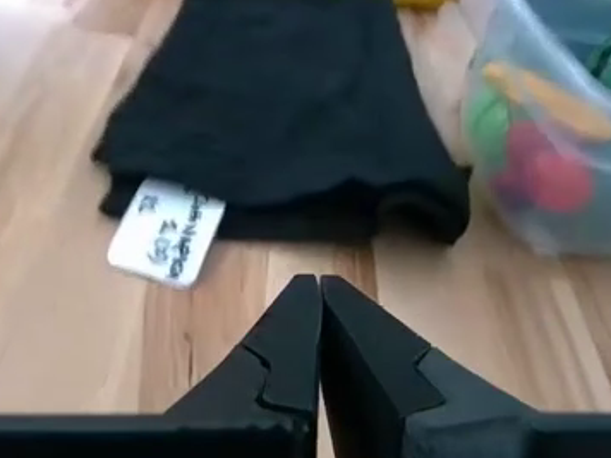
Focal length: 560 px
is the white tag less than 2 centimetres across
nope

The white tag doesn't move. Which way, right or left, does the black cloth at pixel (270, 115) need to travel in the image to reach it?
left

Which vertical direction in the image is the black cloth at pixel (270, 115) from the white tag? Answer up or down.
up

